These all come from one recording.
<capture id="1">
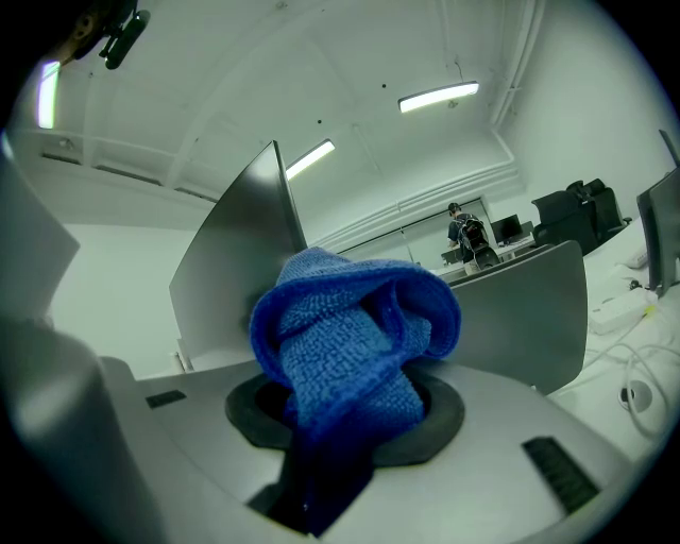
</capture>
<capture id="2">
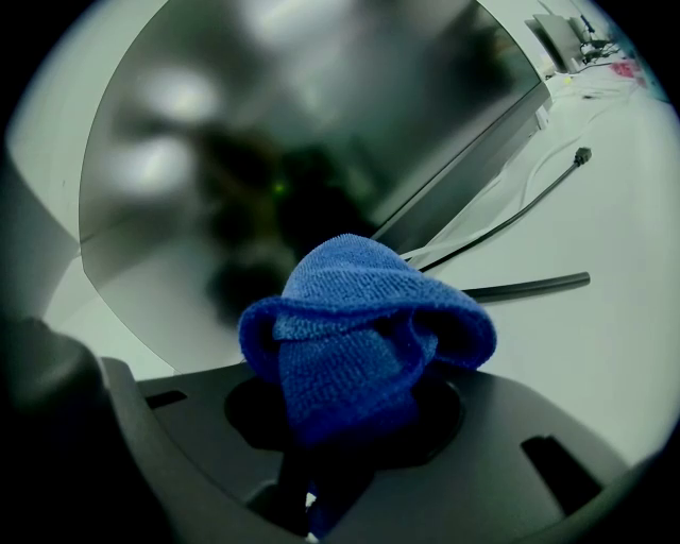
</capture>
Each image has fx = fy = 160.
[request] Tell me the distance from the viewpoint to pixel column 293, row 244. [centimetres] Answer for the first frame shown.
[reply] Roughly 12 centimetres
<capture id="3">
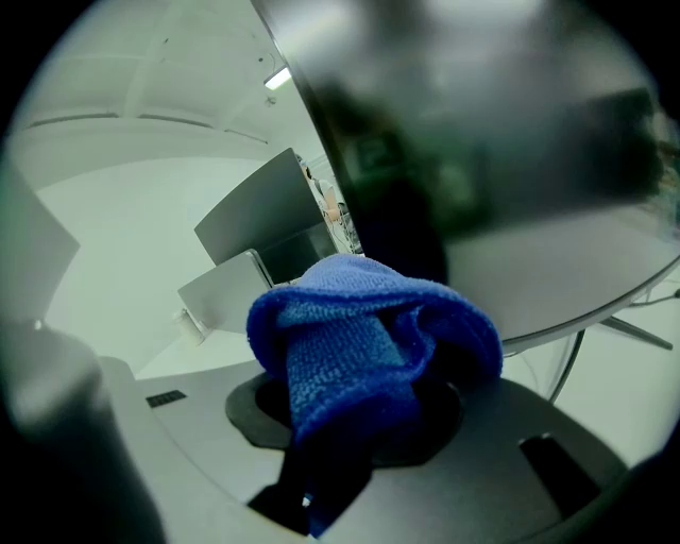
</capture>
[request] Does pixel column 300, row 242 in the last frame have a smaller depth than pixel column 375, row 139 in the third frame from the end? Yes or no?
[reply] Yes
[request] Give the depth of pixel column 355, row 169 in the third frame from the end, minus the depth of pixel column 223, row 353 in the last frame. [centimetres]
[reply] 256 centimetres
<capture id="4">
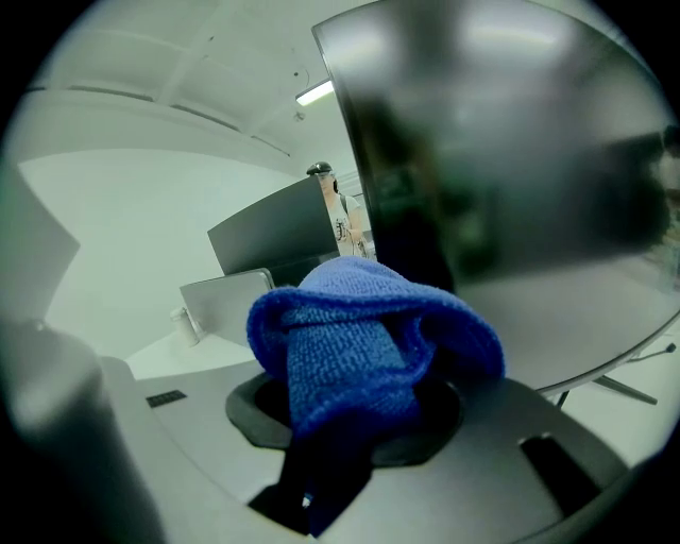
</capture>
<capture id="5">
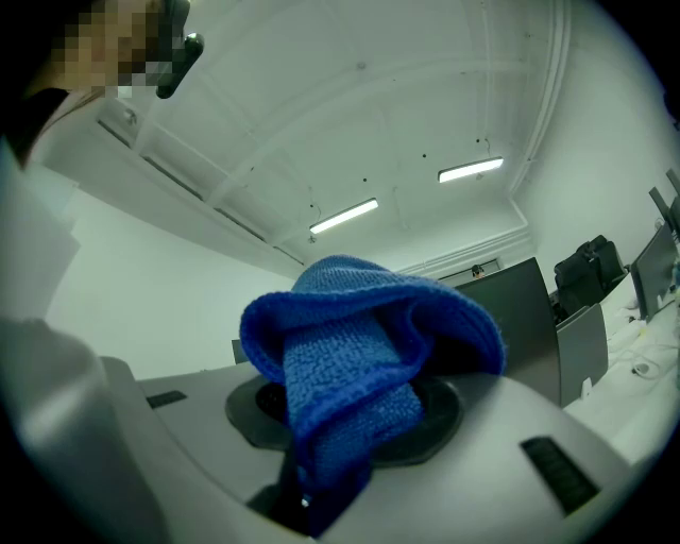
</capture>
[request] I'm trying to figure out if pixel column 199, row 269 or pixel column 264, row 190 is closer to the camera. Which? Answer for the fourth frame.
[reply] Pixel column 199, row 269
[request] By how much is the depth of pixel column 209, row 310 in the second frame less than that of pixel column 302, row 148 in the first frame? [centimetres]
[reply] 180 centimetres
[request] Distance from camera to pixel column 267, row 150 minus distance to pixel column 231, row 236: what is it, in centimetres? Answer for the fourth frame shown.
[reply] Roughly 201 centimetres
